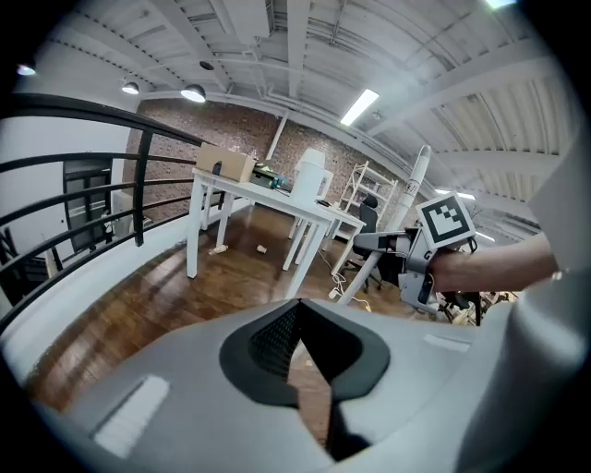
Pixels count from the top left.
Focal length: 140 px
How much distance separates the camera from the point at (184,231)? 118.9 centimeters.
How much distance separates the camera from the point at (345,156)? 325.3 centimeters.
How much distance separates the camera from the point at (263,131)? 298.7 centimeters.
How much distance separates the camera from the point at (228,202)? 118.2 centimeters.
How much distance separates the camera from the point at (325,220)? 75.1 centimeters.
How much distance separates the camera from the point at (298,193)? 75.9 centimeters.
